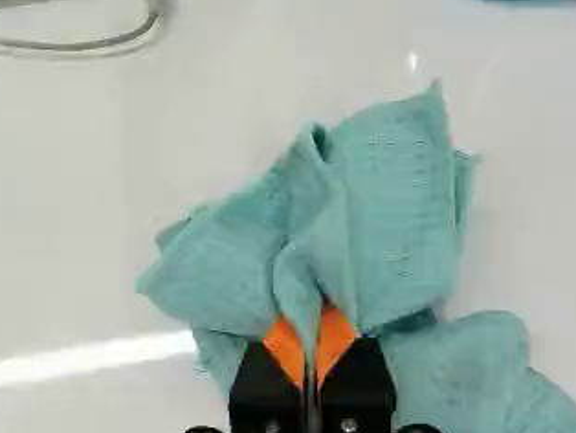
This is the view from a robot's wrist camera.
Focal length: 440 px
* **the spot at pixel x=250, y=87 z distance from camera:** 277 millimetres.
* **the spot at pixel x=96, y=199 distance from viewpoint:** 249 millimetres.
* **the spot at pixel x=538, y=105 depth from viewpoint:** 265 millimetres.
* **the spot at pixel x=52, y=171 to the spot at pixel x=15, y=285 straight line:** 66 millimetres.
* **camera-to-spot at pixel x=121, y=107 distance:** 273 millimetres.
